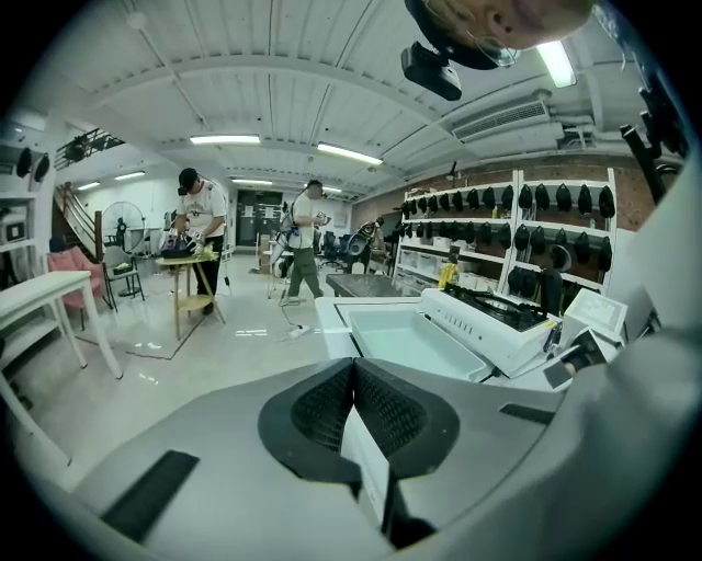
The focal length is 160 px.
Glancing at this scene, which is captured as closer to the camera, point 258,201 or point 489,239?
point 489,239

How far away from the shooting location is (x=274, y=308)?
2.183 meters

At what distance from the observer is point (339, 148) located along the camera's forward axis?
2.506 m

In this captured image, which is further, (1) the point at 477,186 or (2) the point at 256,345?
(1) the point at 477,186

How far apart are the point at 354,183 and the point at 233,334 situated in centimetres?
531.9

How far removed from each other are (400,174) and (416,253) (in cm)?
251.2

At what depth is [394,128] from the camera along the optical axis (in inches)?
87.53

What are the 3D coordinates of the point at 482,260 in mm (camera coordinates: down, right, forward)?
(-295, 2078, 2210)

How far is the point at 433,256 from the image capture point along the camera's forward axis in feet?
8.167

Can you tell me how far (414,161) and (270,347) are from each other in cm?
452.6

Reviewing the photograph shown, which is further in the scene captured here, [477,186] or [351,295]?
[477,186]

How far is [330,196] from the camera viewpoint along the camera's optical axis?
5.053 meters

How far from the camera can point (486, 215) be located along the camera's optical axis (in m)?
1.955

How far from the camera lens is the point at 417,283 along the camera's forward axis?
2804mm

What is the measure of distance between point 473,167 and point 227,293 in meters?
4.830

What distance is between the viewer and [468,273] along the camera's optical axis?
6.583 feet

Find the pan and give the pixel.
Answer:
(412,340)

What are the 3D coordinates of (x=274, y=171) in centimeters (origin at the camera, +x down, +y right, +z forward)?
(-334.8, -234.1, 437.6)
